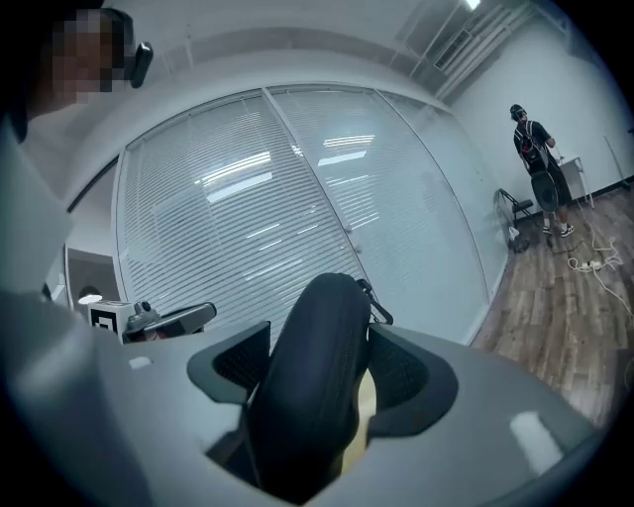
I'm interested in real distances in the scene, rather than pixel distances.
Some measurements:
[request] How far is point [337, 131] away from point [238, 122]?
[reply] About 64.0cm.
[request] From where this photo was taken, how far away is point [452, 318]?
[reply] About 75.5cm.
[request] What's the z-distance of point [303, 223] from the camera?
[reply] About 66.6cm.
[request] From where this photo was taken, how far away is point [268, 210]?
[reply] About 64.6cm.
